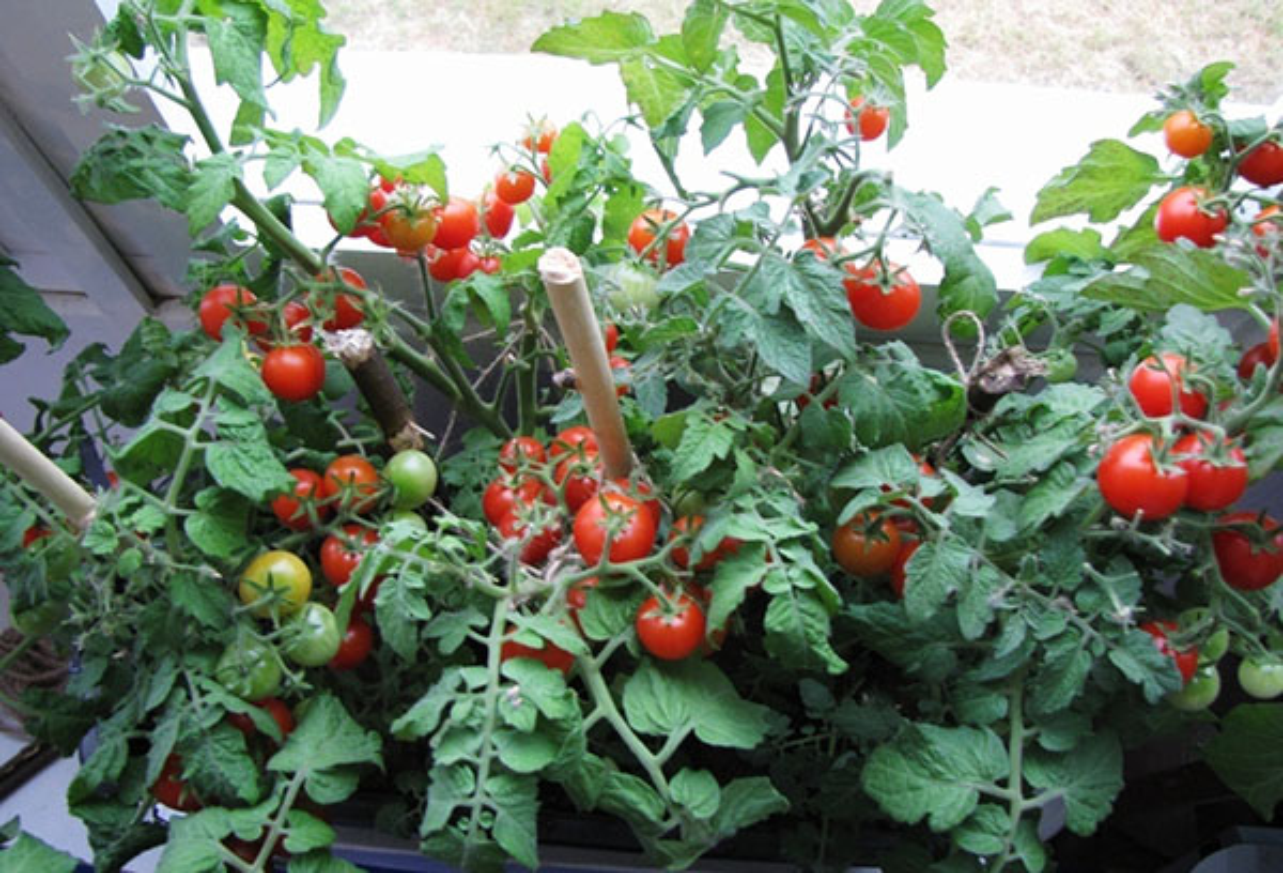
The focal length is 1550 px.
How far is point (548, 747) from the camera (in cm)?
55.3
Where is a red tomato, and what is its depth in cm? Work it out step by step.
Location: (1140, 480)
Endpoints: (1106, 452), (1179, 508)
Size in the image = sqrt((1179 - 1106)^2 + (508 - 452)^2) = 92 px
True size ≈ 3.1 cm
Depth = focal length * true size / size in the image = 1550 * 3.1 / 92 = 52.2 cm
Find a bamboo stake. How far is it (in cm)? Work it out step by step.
Location: (586, 356)
Endpoints: (554, 249), (623, 476)
Size in the image = sqrt((623 - 554)^2 + (476 - 249)^2) = 237 px
True size ≈ 8.3 cm
Depth = focal length * true size / size in the image = 1550 * 8.3 / 237 = 54.3 cm
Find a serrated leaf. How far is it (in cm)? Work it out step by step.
Location: (1100, 185)
Endpoints: (1029, 219), (1157, 161)
Size in the image = sqrt((1157 - 1029)^2 + (219 - 161)^2) = 141 px
True size ≈ 6.0 cm
Depth = focal length * true size / size in the image = 1550 * 6.0 / 141 = 66.0 cm
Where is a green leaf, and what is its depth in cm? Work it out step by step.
Location: (1172, 281)
Endpoints: (1083, 289), (1249, 281)
Size in the image = sqrt((1249 - 1083)^2 + (289 - 281)^2) = 166 px
True size ≈ 6.1 cm
Depth = focal length * true size / size in the image = 1550 * 6.1 / 166 = 57.0 cm
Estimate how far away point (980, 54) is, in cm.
83.0
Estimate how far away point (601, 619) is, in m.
0.589
